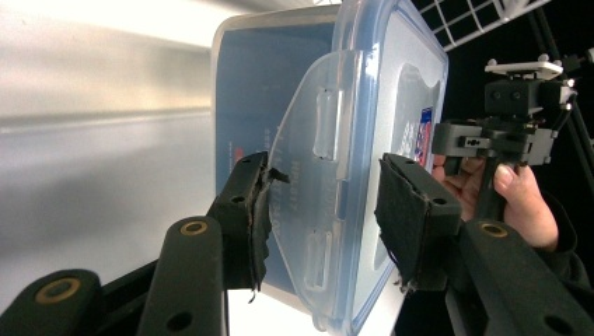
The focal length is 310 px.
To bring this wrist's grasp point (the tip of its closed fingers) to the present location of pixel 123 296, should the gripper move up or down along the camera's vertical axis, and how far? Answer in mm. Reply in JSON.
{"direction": "down", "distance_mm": 19}

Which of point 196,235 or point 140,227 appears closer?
point 196,235

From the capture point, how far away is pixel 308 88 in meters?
0.094

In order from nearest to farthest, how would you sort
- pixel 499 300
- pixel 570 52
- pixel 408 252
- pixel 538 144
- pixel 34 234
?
1. pixel 499 300
2. pixel 408 252
3. pixel 34 234
4. pixel 538 144
5. pixel 570 52

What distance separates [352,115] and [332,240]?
0.126 ft

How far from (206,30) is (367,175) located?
0.165m

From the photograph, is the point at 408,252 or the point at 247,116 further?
the point at 247,116

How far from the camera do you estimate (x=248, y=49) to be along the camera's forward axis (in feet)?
0.382

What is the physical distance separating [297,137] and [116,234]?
0.096 m

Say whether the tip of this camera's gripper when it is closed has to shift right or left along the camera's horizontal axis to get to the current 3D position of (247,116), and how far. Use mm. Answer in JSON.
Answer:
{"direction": "left", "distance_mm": 30}

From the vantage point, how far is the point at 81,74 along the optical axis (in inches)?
5.09

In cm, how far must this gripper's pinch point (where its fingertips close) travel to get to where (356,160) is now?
2.6

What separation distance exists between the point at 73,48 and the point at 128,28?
1.30 inches

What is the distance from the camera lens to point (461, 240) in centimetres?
6.7

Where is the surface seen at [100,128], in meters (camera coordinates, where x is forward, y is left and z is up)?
(0.142, 0.092, 0.019)

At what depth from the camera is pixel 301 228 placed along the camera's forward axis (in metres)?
0.100

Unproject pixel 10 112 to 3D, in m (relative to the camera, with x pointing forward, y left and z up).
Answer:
(0.106, 0.100, 0.020)

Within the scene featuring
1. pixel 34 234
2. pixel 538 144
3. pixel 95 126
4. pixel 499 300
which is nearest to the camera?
pixel 499 300

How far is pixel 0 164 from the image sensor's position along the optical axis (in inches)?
4.33

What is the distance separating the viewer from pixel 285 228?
0.104m

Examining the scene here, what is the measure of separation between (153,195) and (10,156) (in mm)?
56

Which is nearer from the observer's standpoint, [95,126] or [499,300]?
[499,300]

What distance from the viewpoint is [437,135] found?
0.234 metres

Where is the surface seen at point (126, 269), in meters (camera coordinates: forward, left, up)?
(0.133, 0.075, -0.045)

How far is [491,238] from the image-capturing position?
0.062 meters

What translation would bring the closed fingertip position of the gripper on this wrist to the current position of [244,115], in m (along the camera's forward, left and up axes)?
(0.009, 0.031, 0.029)
